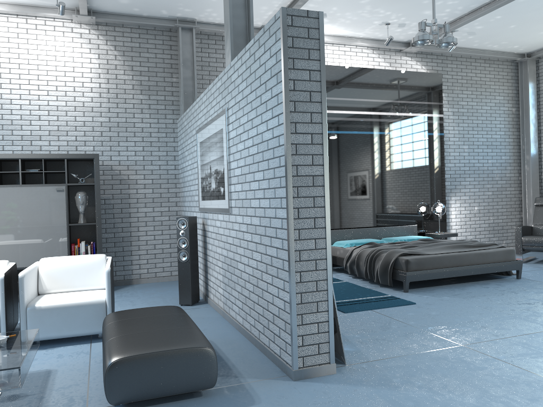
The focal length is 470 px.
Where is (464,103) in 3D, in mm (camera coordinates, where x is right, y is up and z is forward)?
(3820, 1986, 9293)

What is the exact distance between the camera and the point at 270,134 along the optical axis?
3.42 meters

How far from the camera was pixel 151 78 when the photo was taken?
7.23 m

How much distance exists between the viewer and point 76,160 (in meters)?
6.50

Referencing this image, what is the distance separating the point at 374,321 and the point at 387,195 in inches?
169

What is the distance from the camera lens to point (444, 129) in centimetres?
912

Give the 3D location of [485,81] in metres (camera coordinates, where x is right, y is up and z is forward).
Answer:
(4.32, 2.45, 9.48)

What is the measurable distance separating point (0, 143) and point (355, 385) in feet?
19.3

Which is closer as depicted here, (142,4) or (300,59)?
(300,59)

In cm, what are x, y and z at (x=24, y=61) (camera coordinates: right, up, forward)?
(-348, 201, 663)

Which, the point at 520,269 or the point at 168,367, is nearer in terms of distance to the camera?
the point at 168,367

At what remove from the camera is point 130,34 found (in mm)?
7123

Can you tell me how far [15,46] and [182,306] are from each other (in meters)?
4.39

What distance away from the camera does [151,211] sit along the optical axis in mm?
7222

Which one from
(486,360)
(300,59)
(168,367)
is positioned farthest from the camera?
(486,360)

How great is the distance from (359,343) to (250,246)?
1.21 m

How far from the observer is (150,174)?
23.7 feet

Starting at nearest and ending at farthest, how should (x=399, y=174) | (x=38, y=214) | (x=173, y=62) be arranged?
(x=38, y=214), (x=173, y=62), (x=399, y=174)

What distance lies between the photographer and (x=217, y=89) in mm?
4879

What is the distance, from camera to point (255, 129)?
375cm

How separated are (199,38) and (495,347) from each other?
6072 millimetres

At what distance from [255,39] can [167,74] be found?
4011mm

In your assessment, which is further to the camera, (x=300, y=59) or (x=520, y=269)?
(x=520, y=269)
